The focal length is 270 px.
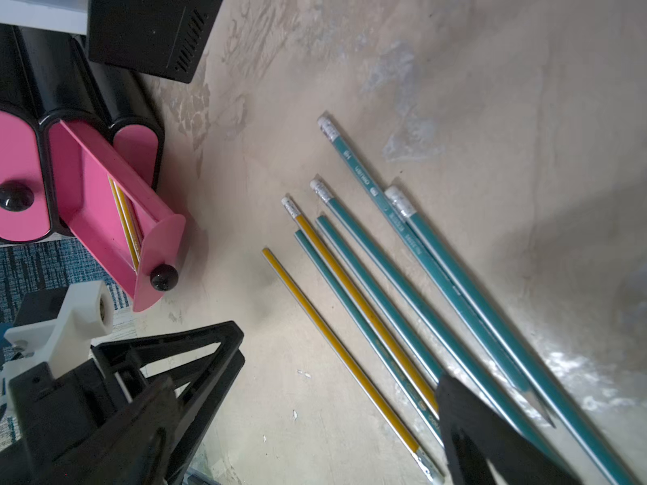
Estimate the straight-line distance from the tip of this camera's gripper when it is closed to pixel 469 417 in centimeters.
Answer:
4.9

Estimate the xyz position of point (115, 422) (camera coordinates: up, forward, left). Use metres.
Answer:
(-0.045, 0.070, 0.056)

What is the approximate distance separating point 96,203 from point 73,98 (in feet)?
0.449

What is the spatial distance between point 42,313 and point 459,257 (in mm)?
251

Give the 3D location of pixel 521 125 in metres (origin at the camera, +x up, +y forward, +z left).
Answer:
(0.045, 0.117, -0.080)

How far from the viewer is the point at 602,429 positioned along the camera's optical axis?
0.383 feet

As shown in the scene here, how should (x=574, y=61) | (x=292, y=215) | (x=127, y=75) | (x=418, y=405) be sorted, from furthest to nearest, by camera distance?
(x=127, y=75) → (x=292, y=215) → (x=418, y=405) → (x=574, y=61)

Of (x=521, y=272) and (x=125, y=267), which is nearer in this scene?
(x=521, y=272)

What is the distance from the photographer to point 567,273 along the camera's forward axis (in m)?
0.115

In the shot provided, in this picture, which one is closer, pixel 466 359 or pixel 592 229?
pixel 592 229

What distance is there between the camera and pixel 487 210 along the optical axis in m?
0.129

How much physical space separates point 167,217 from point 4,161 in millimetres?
175

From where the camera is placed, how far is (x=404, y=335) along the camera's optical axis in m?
0.161

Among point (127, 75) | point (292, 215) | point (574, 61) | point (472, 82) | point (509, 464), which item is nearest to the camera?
point (509, 464)

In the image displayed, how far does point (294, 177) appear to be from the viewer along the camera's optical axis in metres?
0.206

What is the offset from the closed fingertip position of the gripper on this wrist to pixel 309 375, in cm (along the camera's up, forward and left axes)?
(-5.5, 13.8, 0.7)

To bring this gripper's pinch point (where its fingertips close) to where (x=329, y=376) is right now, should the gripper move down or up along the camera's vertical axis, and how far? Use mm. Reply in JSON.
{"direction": "down", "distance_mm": 49}

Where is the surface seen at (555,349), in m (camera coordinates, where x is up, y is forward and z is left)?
(-0.042, 0.122, -0.097)

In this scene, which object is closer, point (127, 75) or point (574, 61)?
point (574, 61)

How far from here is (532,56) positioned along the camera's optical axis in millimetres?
111

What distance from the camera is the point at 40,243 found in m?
0.655

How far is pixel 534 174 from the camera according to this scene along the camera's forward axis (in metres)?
0.117

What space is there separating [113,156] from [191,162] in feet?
0.262

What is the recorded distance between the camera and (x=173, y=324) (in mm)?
452

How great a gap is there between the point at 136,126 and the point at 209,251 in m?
0.168

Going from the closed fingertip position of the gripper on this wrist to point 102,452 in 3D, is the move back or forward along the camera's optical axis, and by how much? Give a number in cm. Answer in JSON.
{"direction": "back", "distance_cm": 3.4}

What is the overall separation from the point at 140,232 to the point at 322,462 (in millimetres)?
320
